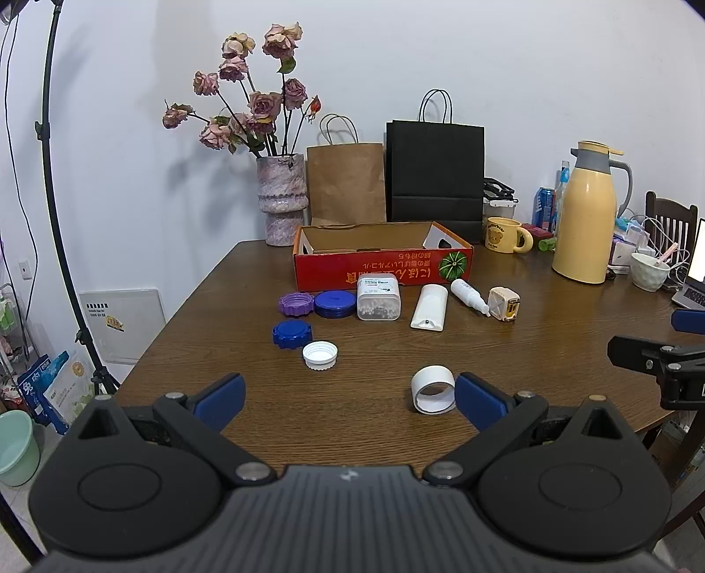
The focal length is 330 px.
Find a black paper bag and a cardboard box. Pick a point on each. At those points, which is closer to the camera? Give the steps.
Black paper bag: pixel (434, 169), depth ≈ 79.4 cm
Cardboard box: pixel (419, 251), depth ≈ 57.4 cm
Comparison: 57.4 < 79.4
Closer: cardboard box
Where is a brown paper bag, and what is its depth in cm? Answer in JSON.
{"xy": [346, 173], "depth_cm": 84.0}
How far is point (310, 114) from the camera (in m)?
0.626
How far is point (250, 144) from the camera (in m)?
0.746
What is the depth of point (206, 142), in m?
0.643
